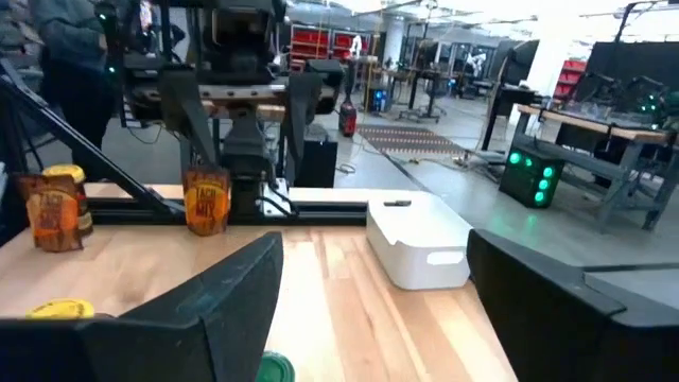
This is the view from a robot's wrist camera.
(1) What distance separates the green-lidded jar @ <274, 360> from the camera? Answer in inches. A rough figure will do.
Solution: 10in
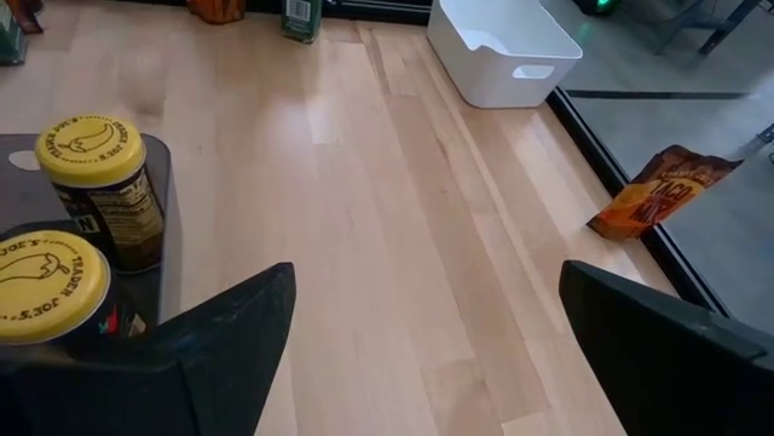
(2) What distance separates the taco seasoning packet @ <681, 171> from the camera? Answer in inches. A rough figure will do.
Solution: 14in
